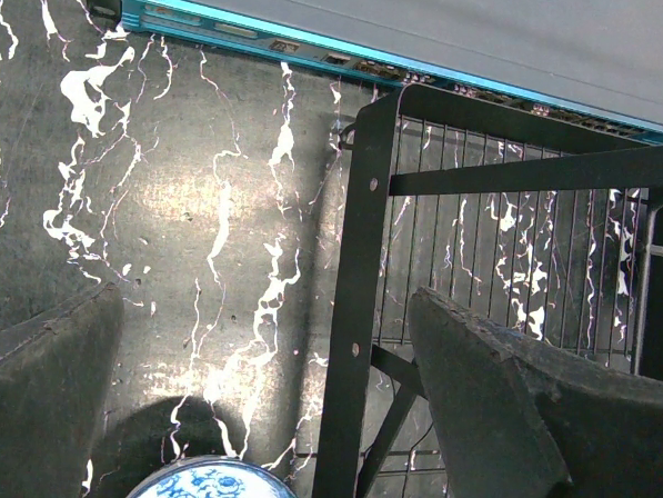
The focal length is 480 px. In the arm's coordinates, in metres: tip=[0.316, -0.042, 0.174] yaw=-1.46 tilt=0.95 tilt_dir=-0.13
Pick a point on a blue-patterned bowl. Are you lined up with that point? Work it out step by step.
Blue-patterned bowl: at (210, 476)
Spot straight below the gripper: (188, 273)
Gap right in the picture ≈ 0.012 m
Gap up in the picture ≈ -0.121 m
Picture right, in the arm's axes = (cos(yaw), sin(yaw)) = (cos(-1.46), sin(-1.46)) = (0.111, -0.994)
Picture up, in the arm's axes = (-sin(yaw), cos(yaw)) = (0.994, 0.111)
Move = gap right · picture right + gap up · picture up = 0.012 · (0.111, -0.994) + (-0.121) · (0.994, 0.111) = (-0.119, -0.025) m
Target = tip + move = (0.316, -0.042) + (-0.119, -0.025) = (0.197, -0.067) m
Distance to move = √((-0.119)² + (-0.025)²) = 0.122 m
Lined up (within 0.02 m)? 0.122 ≥ 0.02, so no
